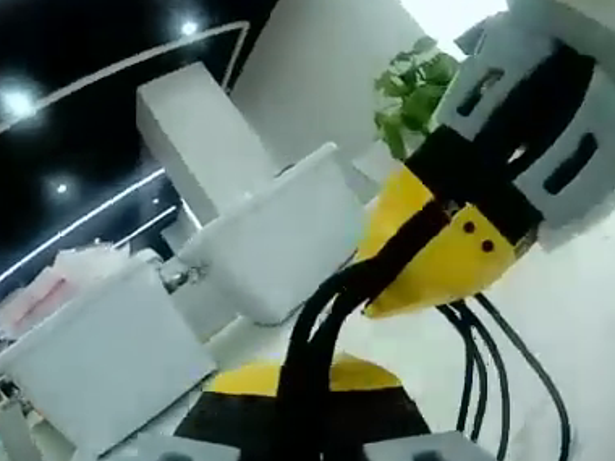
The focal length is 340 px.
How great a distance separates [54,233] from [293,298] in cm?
508.7

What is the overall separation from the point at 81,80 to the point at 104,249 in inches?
94.80

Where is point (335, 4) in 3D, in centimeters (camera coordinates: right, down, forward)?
(25.8, -197.7, 251.7)

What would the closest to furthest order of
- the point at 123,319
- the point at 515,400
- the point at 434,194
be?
the point at 434,194 → the point at 515,400 → the point at 123,319

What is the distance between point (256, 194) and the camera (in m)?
0.666

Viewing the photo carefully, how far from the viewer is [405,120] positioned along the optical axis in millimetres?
820

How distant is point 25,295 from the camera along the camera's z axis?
0.493 meters

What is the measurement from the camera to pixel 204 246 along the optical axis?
63.4 cm

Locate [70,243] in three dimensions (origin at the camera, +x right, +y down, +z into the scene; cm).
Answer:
(-375.1, 31.8, 448.3)

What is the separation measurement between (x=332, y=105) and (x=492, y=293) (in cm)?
324.0

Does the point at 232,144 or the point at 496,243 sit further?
the point at 232,144

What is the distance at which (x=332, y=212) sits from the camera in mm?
760

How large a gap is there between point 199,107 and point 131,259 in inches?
108.86

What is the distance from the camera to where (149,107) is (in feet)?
8.996

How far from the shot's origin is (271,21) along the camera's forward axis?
3151 mm

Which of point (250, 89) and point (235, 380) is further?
point (250, 89)

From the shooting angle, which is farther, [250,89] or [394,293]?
[250,89]

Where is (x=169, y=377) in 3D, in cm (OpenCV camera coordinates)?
(-26.2, 29.0, 57.7)

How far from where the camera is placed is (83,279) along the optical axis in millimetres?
529

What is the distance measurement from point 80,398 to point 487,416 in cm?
64.8

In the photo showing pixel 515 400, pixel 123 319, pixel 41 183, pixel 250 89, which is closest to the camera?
pixel 515 400

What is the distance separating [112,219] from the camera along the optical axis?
4873 mm

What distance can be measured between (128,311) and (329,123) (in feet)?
10.504
